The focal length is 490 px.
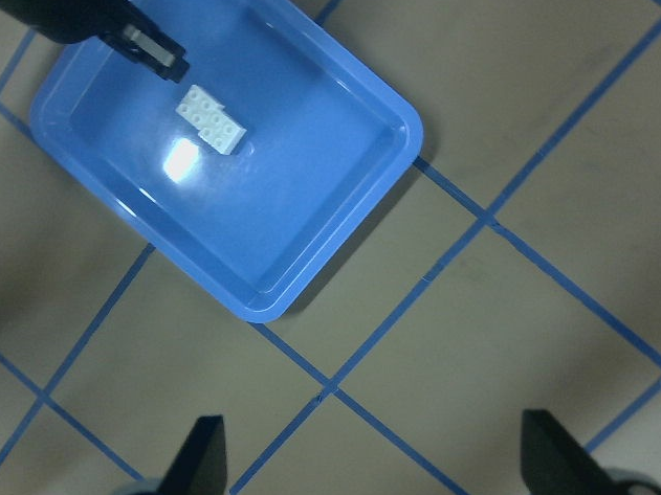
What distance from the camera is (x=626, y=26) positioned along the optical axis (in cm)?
42.7

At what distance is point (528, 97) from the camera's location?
1.475ft

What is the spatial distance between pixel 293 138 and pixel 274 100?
0.041m

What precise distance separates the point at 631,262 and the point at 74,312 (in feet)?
1.936

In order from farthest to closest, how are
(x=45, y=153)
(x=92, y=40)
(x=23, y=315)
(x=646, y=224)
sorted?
(x=23, y=315) > (x=45, y=153) > (x=92, y=40) > (x=646, y=224)

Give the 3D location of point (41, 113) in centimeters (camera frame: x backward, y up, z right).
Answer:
(-49.5, 13.6, -29.3)

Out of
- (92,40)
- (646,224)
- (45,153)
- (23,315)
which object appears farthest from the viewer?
(23,315)

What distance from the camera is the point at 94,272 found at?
0.549m

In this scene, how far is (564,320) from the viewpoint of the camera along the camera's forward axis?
47.6 centimetres

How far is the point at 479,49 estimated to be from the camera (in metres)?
0.450

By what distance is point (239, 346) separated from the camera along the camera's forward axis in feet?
1.754

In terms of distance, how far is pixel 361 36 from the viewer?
465 mm

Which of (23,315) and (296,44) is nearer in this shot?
(296,44)

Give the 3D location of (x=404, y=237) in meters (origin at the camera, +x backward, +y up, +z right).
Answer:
(-0.487, 0.011, 0.075)

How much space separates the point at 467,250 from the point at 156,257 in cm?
33.0

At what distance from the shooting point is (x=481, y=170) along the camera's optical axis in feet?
1.529

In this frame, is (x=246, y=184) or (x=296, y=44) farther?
(x=246, y=184)

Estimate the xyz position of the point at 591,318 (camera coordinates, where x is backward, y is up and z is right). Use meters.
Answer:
(-0.472, -0.069, 0.254)

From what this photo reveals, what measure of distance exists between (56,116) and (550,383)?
0.577 metres

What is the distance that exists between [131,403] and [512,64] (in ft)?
1.787

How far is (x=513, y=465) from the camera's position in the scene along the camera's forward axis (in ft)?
1.668

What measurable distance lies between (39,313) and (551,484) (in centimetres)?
59.5

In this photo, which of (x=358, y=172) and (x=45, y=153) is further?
(x=45, y=153)
